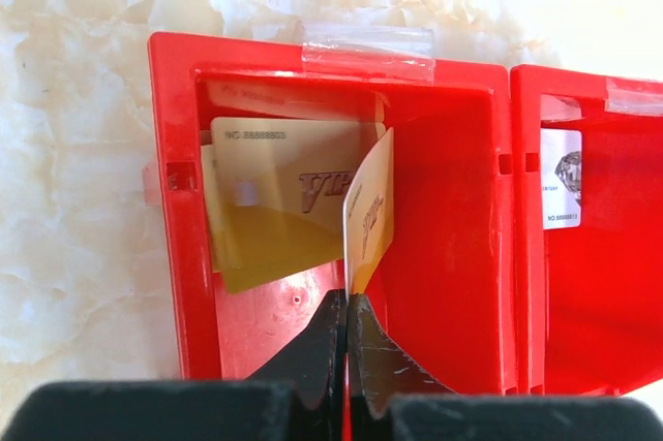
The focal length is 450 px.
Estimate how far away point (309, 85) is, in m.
0.131
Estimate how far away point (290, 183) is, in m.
0.171
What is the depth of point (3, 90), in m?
0.157
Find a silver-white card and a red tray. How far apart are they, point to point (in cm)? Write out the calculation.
Silver-white card: pixel (562, 142), depth ~ 24.1 cm
Red tray: pixel (601, 294), depth ~ 25.2 cm
Offset across the image ~ 8.9 cm
Depth offset = 25.2 - 24.1 = 1.1 cm
Straight-line distance = sqrt(offset across the image**2 + depth offset**2) = sqrt(8.9**2 + 1.1**2) = 9.0 cm
